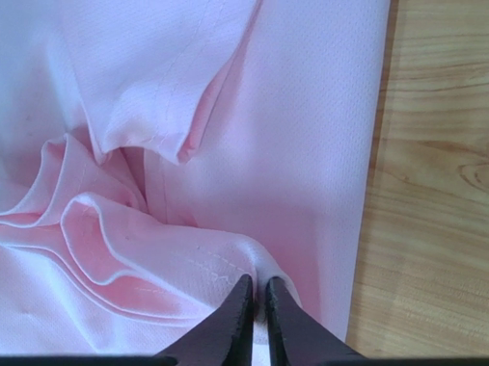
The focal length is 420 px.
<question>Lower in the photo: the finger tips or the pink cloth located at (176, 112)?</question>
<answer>the finger tips</answer>
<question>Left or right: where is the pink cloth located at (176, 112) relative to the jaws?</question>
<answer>left</answer>
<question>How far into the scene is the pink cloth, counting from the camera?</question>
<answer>approximately 17 centimetres</answer>
